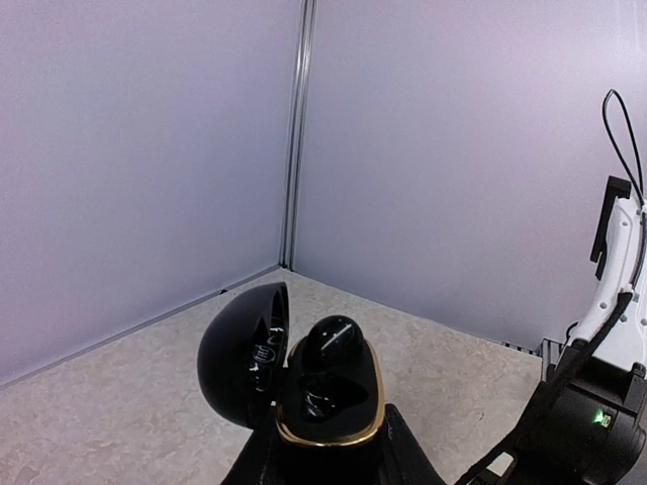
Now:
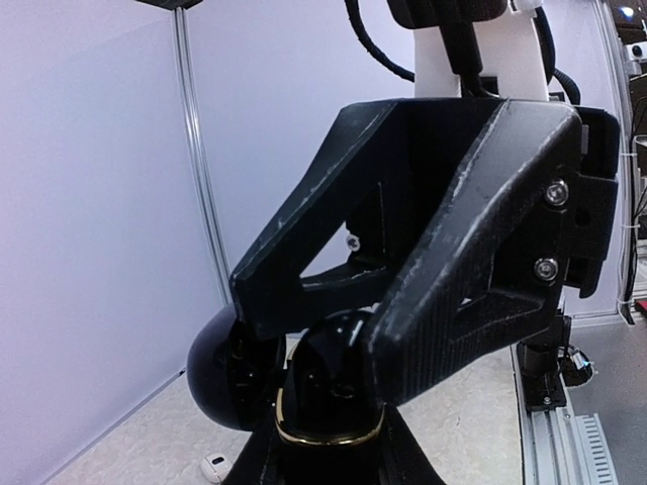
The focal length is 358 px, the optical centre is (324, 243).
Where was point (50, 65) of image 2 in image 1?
out of view
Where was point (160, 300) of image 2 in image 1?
[225, 215]
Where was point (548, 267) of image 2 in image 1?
moved
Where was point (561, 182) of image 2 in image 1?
moved
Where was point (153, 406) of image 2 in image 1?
[189, 315]
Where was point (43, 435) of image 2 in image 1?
[72, 316]
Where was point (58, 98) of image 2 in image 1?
out of view
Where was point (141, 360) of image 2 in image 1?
[189, 267]
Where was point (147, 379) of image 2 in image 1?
[189, 287]
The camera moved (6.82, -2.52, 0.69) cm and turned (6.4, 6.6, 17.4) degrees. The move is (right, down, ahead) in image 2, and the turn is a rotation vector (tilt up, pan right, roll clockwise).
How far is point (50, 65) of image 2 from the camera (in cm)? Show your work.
In image 1: out of view, so can't triangulate
Depth by eye ≈ 49.6 cm
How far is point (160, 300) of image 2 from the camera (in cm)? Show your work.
In image 1: (225, 215)
Lens distortion: too large to triangulate
Depth by eye ≈ 77.1 cm
